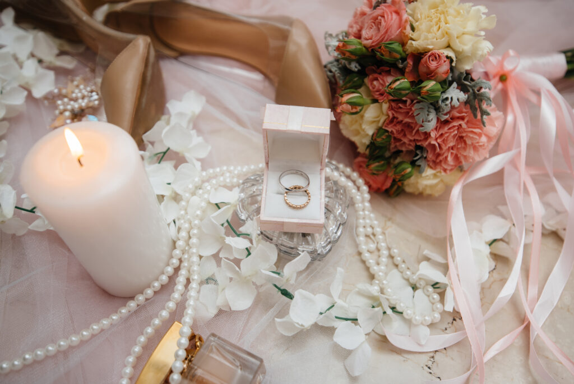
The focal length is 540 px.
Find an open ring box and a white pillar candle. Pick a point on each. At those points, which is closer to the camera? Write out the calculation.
Open ring box: at (300, 154), depth ≈ 39.8 cm
White pillar candle: at (101, 204), depth ≈ 30.4 cm
Compare the depths: 30.4 < 39.8
Closer: white pillar candle
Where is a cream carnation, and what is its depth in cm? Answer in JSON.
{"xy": [364, 122], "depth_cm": 41.1}
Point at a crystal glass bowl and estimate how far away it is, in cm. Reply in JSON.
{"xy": [297, 238], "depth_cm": 39.5}
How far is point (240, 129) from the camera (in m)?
0.475
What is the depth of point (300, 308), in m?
0.363
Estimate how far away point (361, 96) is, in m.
0.400
